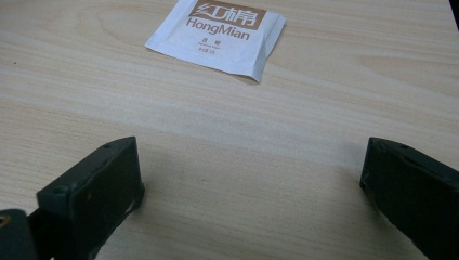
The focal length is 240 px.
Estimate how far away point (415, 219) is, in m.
0.065
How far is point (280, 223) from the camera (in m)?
0.091
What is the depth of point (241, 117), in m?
0.111
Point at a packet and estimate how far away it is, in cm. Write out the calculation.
Position in the image: (217, 35)
Edges: (167, 18), (272, 49)
Size in the image = √((272 − 167)² + (49 − 18)²) = 109 px
Actual size ≈ 6.6 cm
Distance from the camera = focal length × actual size / size in the image = 240 × 6.6 / 109 = 14.5 cm
